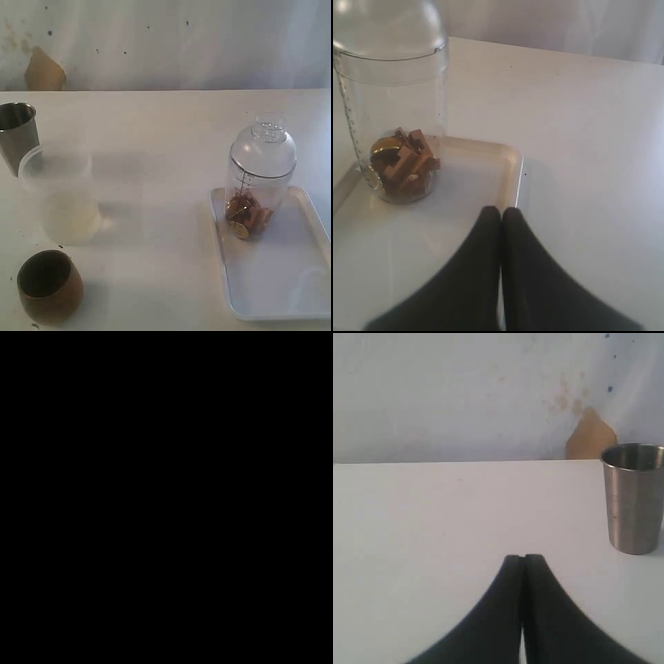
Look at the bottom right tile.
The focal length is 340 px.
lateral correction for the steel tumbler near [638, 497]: right
